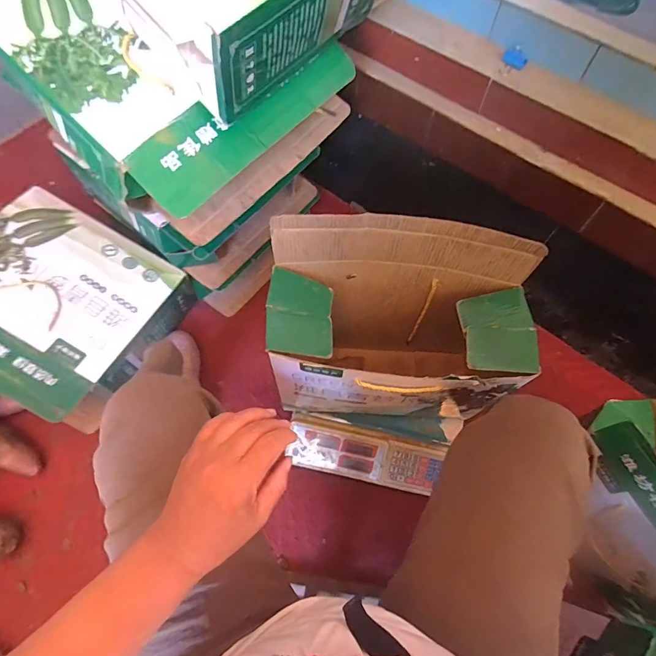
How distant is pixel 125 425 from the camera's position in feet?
1.30

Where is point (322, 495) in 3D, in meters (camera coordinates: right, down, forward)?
(-0.011, 0.326, 0.752)

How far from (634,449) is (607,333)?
370mm

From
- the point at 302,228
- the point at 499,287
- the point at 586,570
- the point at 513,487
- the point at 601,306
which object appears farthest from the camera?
the point at 601,306

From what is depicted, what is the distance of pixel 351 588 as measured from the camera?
2.207 ft

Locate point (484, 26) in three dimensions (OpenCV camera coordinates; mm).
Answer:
(220, -418, 589)

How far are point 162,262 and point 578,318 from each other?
0.85 m

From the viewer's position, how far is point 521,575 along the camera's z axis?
36.7 cm

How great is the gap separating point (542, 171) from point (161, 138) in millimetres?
529

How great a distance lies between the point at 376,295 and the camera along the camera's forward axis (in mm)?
644

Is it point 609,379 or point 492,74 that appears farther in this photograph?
point 609,379

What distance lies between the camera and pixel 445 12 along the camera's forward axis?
610 millimetres

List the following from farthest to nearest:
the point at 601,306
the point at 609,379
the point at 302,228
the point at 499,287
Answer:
the point at 609,379, the point at 601,306, the point at 499,287, the point at 302,228

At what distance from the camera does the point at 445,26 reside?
60.0 cm

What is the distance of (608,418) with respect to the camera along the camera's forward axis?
562mm

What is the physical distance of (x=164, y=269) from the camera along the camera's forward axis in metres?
0.81

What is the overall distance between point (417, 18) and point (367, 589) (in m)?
0.90

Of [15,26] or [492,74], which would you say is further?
[492,74]

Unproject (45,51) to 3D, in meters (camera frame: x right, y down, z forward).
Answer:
(-0.327, -0.318, 0.504)

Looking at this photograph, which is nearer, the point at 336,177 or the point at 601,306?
the point at 601,306

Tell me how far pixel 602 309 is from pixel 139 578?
2.774 feet

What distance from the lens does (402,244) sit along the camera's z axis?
0.54 meters

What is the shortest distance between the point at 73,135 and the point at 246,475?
1.577 ft
